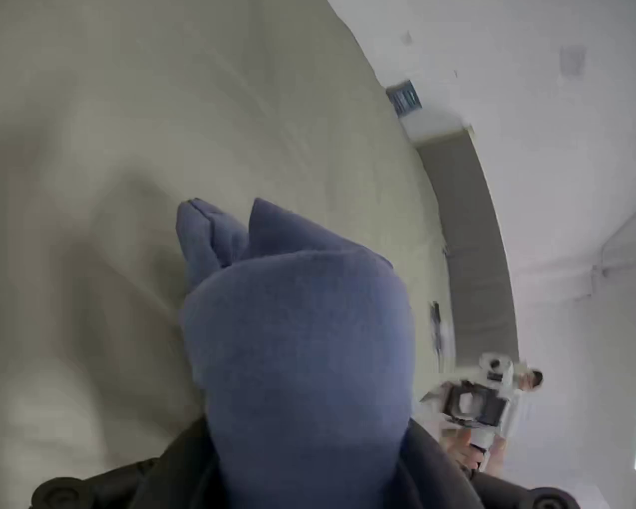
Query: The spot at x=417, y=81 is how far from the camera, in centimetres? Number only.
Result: 108.1
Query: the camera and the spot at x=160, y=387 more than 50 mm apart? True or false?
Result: True.
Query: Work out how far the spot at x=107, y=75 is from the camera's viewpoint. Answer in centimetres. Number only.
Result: 10.4
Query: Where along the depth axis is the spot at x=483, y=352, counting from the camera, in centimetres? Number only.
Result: 97.8
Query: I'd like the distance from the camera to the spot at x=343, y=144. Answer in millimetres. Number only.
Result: 390
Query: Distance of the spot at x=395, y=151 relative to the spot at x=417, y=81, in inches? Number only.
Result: 24.4
